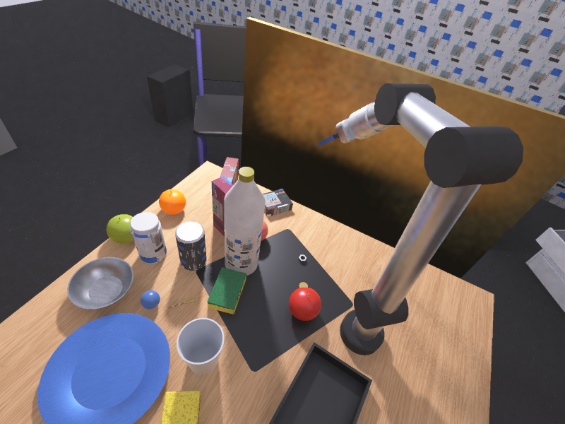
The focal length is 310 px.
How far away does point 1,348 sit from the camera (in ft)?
2.062

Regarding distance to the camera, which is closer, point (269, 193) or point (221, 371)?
point (221, 371)

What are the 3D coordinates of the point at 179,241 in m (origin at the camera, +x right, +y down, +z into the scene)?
(-0.235, 0.067, 0.719)

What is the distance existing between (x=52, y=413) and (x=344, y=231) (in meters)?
0.780

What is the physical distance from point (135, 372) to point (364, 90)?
92.8cm

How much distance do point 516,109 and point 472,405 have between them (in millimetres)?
706

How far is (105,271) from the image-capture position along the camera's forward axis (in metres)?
0.759

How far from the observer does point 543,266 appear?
1.803 metres

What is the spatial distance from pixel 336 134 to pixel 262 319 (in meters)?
0.462

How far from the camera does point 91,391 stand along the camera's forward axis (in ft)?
1.954

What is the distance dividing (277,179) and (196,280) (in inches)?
26.35

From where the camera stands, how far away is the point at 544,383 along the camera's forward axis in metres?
1.425

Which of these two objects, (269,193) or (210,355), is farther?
(269,193)

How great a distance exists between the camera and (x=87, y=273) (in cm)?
73.9

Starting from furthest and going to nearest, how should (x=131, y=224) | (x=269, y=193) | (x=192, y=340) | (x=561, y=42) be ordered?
(x=561, y=42) > (x=269, y=193) > (x=131, y=224) > (x=192, y=340)

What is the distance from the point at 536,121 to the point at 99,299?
1.140 metres

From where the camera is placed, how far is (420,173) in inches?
40.18

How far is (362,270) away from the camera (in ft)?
2.862

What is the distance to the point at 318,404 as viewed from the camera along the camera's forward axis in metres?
0.629

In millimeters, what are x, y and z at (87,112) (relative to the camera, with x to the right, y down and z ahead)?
(-1495, -762, 2419)

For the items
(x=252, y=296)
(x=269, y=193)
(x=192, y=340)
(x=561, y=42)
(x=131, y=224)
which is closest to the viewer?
(x=192, y=340)

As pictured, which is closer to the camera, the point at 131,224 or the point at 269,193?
the point at 131,224

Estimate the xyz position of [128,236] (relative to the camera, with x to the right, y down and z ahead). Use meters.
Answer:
(-0.391, 0.062, 0.798)
